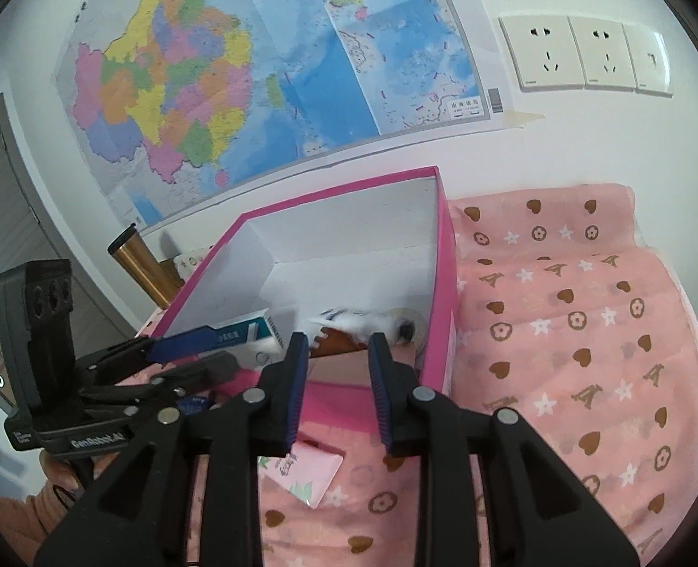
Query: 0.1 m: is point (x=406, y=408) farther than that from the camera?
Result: No
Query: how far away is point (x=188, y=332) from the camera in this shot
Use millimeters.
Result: About 188 mm
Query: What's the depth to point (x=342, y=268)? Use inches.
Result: About 15.3 in
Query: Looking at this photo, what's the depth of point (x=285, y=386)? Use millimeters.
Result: About 83 mm
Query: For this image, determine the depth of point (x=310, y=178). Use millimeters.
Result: About 376 mm
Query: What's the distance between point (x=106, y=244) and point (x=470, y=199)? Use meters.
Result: About 1.192 m
